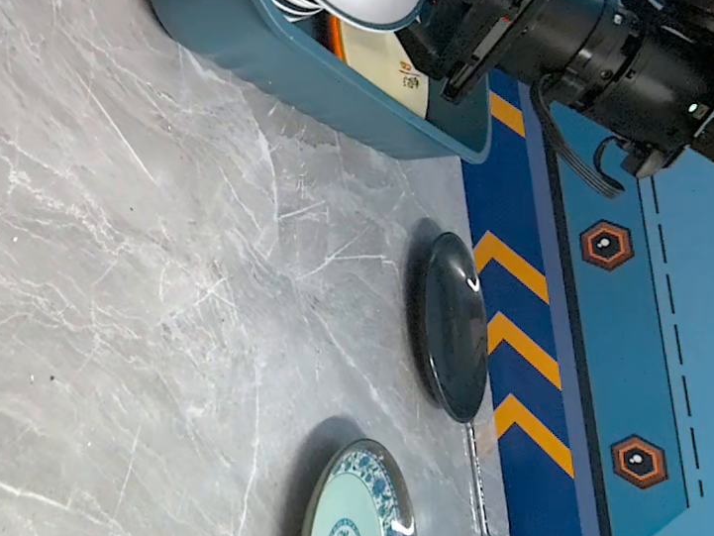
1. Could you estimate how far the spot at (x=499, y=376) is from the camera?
82.5 centimetres
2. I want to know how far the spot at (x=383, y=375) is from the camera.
53.9 centimetres
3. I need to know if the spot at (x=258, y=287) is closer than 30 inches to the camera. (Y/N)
Y
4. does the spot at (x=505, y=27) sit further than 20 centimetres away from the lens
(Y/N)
Y
